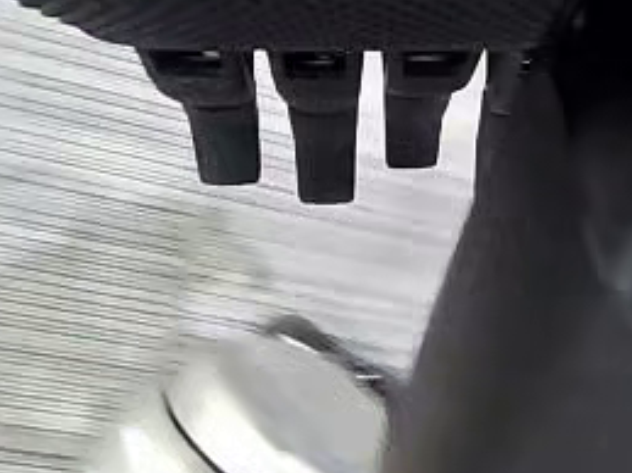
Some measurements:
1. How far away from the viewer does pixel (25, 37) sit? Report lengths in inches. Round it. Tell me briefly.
The range from the camera to pixel (25, 37) is 22 in.
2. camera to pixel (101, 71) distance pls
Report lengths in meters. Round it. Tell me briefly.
The distance from the camera to pixel (101, 71) is 0.56 m.
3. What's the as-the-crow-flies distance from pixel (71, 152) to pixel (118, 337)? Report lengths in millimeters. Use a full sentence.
Taking depth into account, pixel (71, 152) and pixel (118, 337) are 141 mm apart.
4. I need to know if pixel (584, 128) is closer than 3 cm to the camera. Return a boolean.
False
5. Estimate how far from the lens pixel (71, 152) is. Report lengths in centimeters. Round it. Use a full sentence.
The estimated depth of pixel (71, 152) from the camera is 57 cm.
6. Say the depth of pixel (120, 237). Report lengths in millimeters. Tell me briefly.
Pixel (120, 237) appears at a camera distance of 580 mm.
